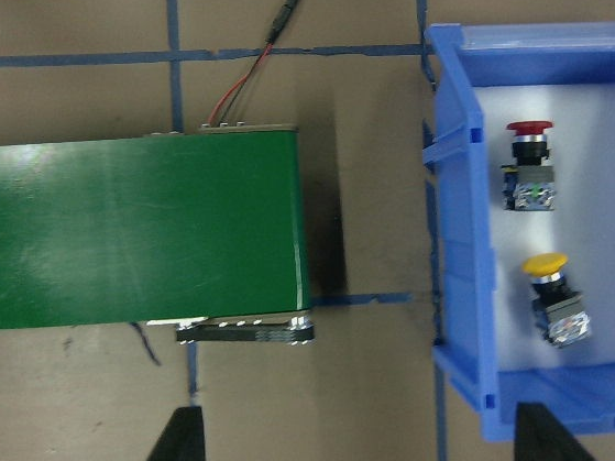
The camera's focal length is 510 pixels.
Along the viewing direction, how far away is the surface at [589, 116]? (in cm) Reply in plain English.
The camera sees the surface at [589, 116] at a depth of 46.3cm.
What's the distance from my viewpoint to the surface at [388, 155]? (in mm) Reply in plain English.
Measured from the camera, the surface at [388, 155] is 490mm away.
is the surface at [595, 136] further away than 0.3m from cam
yes
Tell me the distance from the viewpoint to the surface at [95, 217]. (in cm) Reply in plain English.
In this image, the depth of the surface at [95, 217] is roughly 42.1cm.
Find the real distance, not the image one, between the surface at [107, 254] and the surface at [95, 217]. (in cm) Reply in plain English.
A straight line from the surface at [107, 254] to the surface at [95, 217] would be 3.2cm long.
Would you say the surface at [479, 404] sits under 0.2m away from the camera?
no
